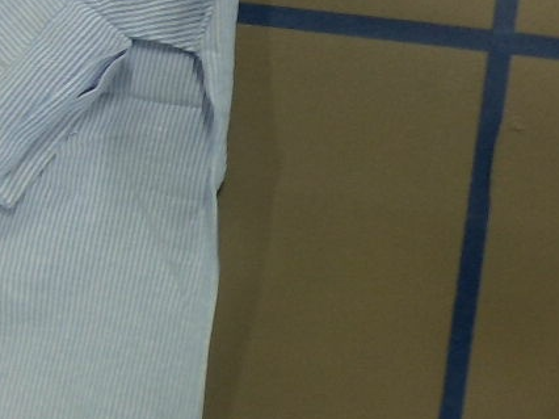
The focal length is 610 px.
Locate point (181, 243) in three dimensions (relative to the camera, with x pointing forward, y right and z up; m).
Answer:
(0.261, -0.042, -0.015)

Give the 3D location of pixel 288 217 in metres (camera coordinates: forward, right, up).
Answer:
(0.264, 0.004, -0.003)

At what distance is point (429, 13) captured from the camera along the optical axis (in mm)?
255

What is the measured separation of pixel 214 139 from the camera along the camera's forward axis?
0.258 m

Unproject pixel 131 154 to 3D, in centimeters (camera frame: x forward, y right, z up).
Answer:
(26.0, -6.3, 2.4)

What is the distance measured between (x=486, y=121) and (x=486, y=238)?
49 millimetres

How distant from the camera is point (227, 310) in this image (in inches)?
10.50

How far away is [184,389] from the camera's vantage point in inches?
10.26

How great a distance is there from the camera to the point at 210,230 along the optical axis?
0.856ft

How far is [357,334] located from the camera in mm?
261

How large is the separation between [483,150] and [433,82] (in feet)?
0.117

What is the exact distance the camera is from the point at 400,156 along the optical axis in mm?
258

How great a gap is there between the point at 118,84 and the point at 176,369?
0.403 feet

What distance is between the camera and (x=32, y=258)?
262mm

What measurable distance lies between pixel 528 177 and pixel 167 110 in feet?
0.505

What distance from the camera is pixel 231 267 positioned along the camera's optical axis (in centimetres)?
26.6

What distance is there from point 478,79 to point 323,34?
2.70 inches

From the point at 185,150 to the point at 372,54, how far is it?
0.090 meters
